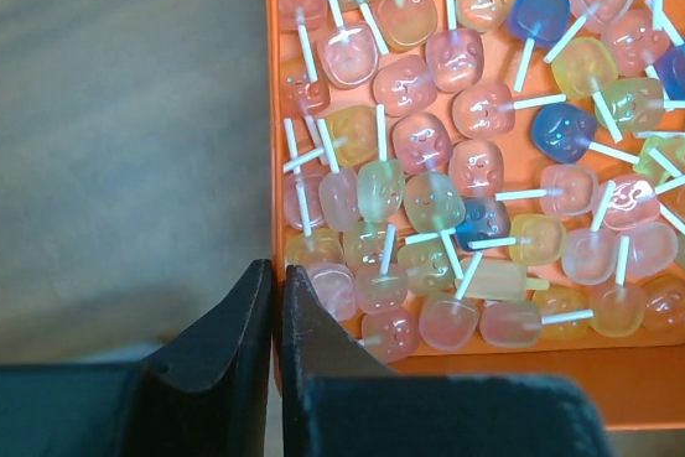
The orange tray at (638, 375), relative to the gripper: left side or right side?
right
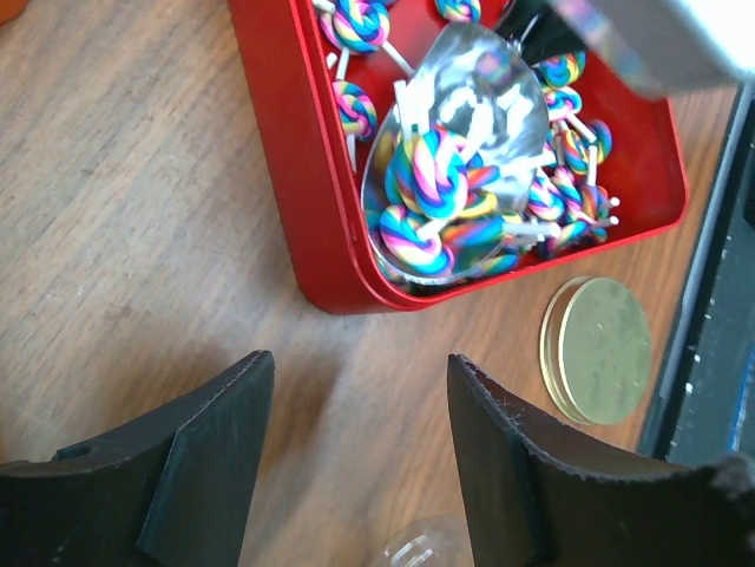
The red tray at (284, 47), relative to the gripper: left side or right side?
left
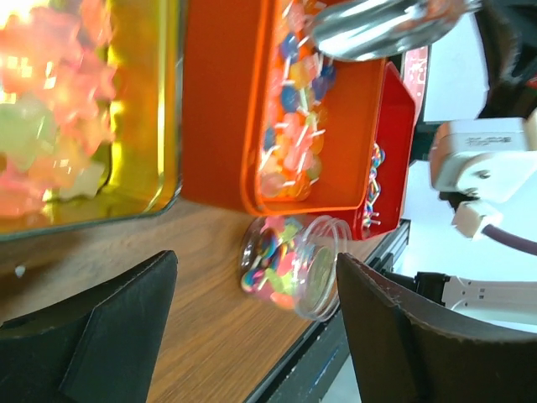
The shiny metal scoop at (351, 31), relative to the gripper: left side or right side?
right
